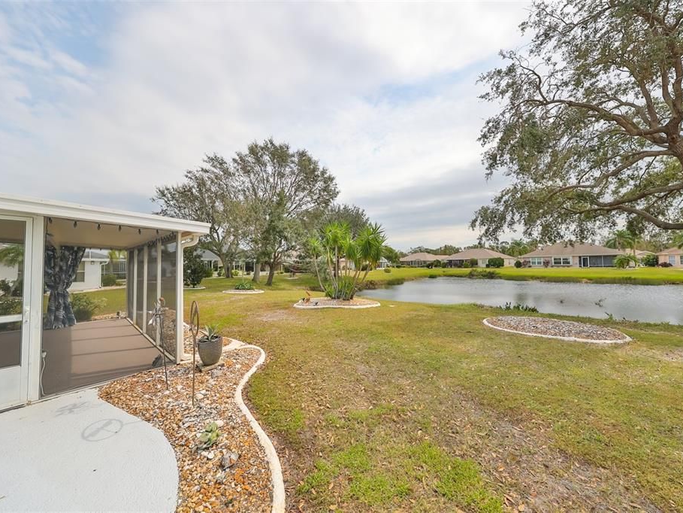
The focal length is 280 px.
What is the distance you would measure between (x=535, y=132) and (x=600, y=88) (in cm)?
240

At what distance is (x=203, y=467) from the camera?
6.95ft

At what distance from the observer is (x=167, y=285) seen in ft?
15.5

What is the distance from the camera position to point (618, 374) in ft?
13.0

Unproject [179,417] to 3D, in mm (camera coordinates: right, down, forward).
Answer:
(-1587, 1570, 2768)

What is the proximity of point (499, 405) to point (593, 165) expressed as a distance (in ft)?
26.2

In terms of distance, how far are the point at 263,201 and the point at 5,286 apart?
59.9ft

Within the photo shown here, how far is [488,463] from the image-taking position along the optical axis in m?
2.23

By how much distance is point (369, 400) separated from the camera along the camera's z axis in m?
3.25

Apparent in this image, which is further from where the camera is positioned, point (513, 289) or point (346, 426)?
point (513, 289)

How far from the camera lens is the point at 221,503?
5.98ft

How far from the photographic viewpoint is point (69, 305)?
23.8 feet

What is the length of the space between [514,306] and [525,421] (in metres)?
10.7

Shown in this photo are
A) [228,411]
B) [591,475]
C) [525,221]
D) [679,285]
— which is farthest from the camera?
[679,285]

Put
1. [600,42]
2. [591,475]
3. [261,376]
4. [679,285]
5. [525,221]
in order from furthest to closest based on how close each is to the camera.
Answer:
[679,285]
[525,221]
[600,42]
[261,376]
[591,475]

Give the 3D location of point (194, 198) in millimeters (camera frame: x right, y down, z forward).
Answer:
(-10637, -4178, 20545)

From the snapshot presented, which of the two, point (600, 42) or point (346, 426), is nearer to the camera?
point (346, 426)

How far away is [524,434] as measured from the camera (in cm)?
260

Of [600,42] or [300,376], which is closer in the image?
[300,376]

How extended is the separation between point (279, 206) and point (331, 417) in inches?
722

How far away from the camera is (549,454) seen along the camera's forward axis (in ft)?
7.65

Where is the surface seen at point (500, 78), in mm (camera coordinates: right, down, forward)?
(4227, -4710, 7411)

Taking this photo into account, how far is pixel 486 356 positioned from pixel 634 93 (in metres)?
8.28
